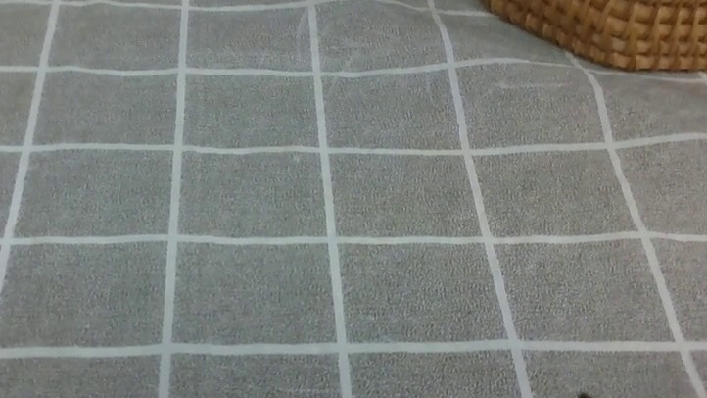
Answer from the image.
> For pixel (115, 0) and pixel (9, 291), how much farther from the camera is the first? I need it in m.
approx. 0.100 m
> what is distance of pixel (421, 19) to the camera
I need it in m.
approx. 0.346 m
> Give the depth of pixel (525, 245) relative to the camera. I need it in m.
approx. 0.270 m
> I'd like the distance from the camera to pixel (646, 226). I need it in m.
approx. 0.282 m
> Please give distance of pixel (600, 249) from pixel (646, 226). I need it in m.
approx. 0.019 m
